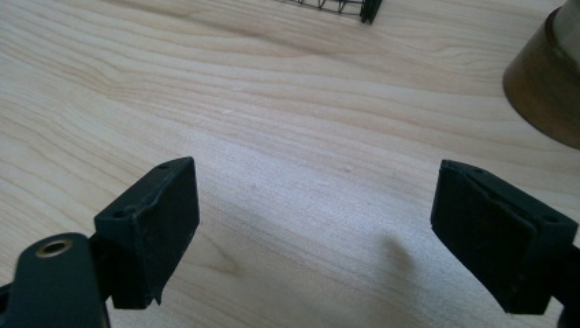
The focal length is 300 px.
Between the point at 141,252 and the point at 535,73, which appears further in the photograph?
the point at 535,73

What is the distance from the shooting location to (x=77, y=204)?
121 millimetres

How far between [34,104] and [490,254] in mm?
200

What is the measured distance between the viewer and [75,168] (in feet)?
0.425

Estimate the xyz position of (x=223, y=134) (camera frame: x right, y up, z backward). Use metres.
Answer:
(-0.031, 0.014, -0.139)

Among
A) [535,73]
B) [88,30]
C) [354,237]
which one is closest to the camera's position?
[354,237]

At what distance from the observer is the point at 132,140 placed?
0.450 feet

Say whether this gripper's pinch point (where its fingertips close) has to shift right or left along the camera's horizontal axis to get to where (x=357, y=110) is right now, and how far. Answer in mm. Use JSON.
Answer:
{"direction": "right", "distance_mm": 25}

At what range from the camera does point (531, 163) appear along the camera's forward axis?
0.427ft

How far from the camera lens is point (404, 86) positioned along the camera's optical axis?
0.154 m

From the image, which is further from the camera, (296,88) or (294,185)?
(296,88)

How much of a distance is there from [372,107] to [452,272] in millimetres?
80

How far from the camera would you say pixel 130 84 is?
0.156m

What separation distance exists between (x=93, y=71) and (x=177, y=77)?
0.155ft

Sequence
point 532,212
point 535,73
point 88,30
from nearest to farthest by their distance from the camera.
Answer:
1. point 532,212
2. point 535,73
3. point 88,30

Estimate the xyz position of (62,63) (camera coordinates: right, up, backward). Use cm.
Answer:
(-12.7, 5.6, -16.4)

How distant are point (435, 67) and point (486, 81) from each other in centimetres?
2.6

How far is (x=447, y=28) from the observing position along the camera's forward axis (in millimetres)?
179

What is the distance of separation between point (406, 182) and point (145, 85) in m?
0.137

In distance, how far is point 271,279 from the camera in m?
0.106

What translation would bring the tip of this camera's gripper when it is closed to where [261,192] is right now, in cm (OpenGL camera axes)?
(-2.0, -0.5, -1.1)

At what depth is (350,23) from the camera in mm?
182

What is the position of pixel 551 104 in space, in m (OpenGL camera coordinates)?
(0.115, 0.026, -0.130)

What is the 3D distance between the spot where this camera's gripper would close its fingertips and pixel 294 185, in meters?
0.015

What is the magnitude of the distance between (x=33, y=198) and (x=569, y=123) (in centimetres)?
23.0

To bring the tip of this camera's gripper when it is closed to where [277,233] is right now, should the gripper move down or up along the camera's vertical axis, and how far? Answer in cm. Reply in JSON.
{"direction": "down", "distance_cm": 2.0}

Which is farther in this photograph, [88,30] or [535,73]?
[88,30]
